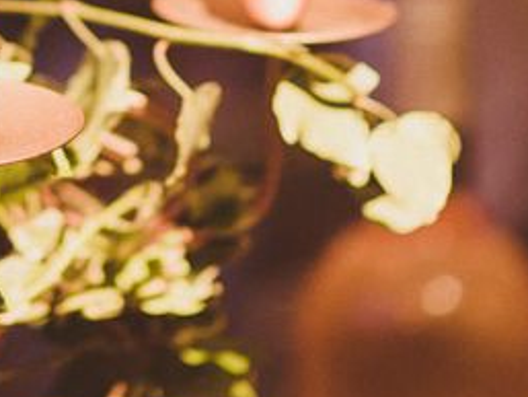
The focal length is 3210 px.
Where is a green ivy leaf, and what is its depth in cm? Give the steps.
Position in the image: (101, 97)
Opposite edges: (81, 169), (116, 42)
Size in pixels = √((116 − 81)² + (169 − 42)²) = 132 px
Physical size ≈ 3.9 cm
Distance = focal length × physical size / size in pixels = 3210 × 3.9 / 132 = 94.8 cm
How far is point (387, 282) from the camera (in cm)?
125.8
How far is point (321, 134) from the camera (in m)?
0.92
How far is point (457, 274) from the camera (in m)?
1.26
